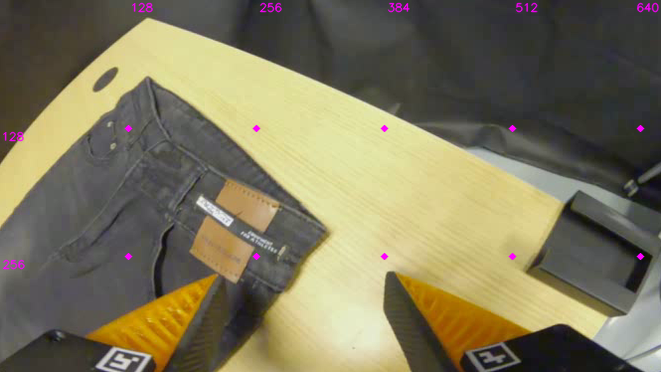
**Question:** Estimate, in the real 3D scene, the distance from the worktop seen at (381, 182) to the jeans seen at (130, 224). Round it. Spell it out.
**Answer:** twenty centimetres

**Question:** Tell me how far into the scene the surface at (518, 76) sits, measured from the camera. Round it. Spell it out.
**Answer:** seventy-five centimetres

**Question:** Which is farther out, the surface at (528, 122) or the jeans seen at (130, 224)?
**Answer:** the surface at (528, 122)

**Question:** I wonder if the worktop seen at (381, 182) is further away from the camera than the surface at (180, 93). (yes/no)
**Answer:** no

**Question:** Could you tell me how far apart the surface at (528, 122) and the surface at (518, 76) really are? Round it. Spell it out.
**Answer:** twenty-four centimetres

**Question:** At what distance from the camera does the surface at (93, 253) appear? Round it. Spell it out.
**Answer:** twenty-two centimetres

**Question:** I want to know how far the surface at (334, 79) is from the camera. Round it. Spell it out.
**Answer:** ninety-four centimetres

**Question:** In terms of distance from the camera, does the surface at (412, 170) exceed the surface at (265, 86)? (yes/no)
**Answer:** no

